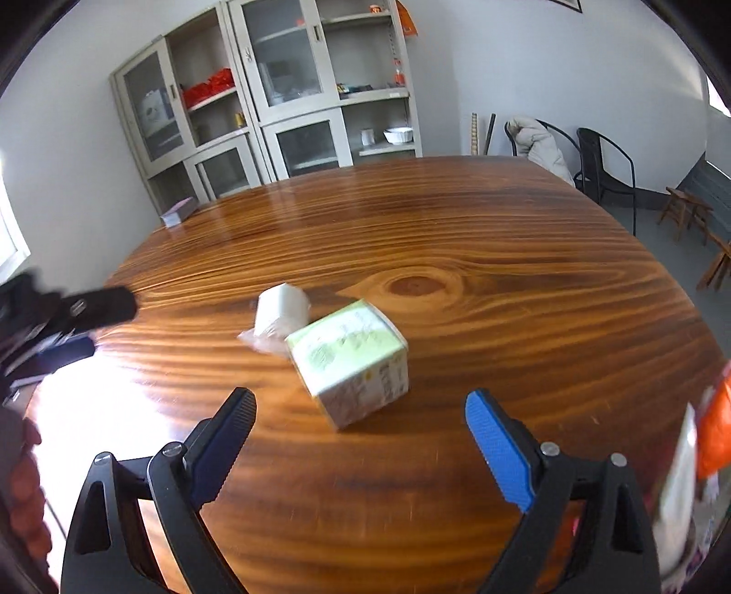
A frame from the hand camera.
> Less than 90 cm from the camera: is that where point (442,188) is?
Yes
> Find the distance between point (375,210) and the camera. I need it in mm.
It's about 359 mm away.
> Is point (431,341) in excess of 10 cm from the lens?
Yes
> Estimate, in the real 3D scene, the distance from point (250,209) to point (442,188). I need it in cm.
Best guess: 34.4 cm.
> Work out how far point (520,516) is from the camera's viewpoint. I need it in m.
It's 0.096 m away.
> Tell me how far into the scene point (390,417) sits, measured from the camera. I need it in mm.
Estimated at 155 mm.
